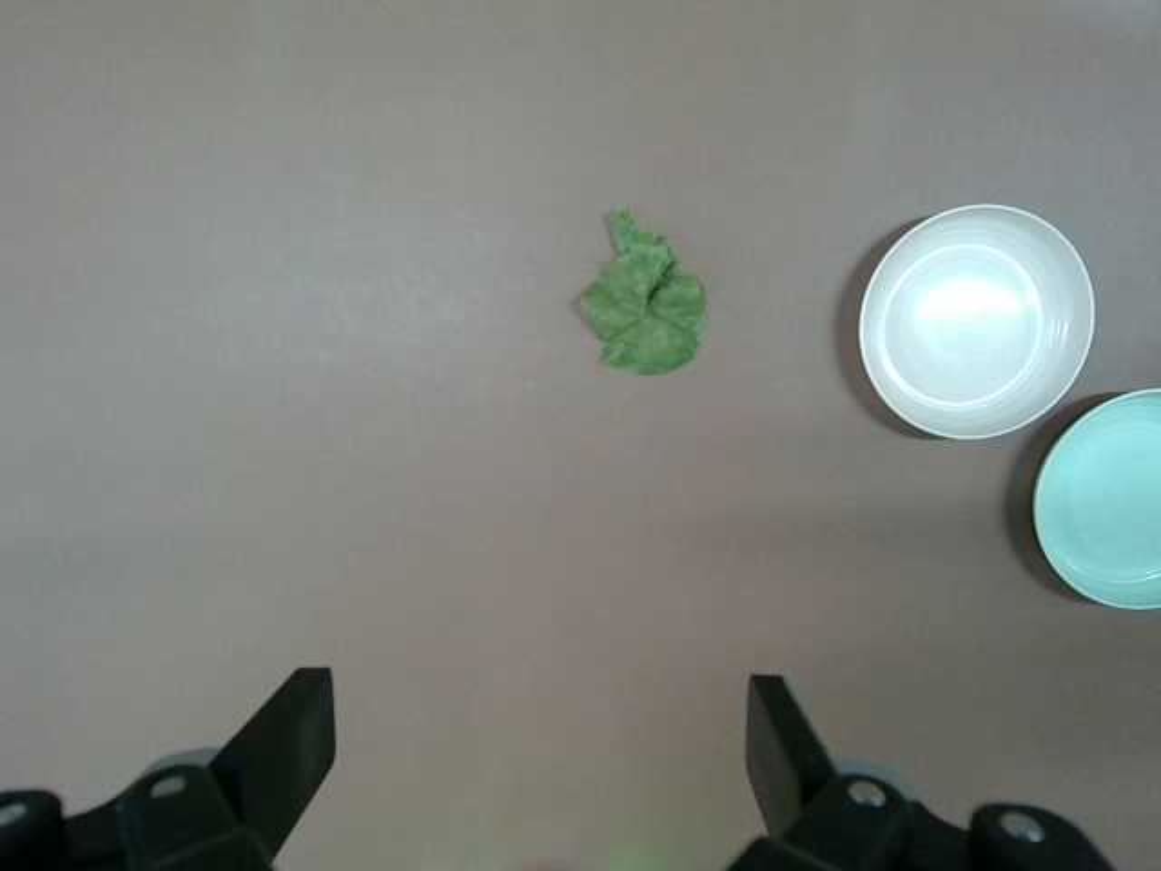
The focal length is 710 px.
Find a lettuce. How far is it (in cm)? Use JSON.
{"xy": [643, 307], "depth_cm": 61.6}
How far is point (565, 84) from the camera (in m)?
0.601
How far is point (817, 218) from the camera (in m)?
0.612
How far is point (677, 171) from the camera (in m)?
0.609
